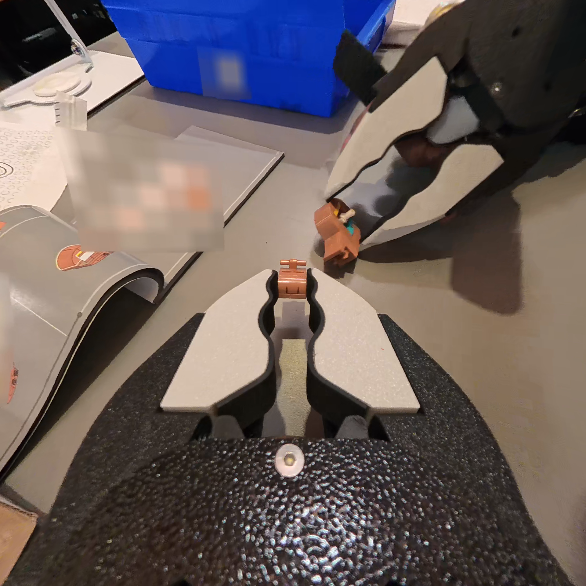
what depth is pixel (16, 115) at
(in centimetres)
I'd say 31.9 centimetres.

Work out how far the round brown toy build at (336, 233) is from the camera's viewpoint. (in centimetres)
Roughly 17.8 centimetres from the viewpoint.

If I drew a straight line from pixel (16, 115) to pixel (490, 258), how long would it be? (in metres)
Approximately 0.565 metres.

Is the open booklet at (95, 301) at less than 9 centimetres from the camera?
no

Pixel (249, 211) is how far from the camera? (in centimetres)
22.7 centimetres from the camera.

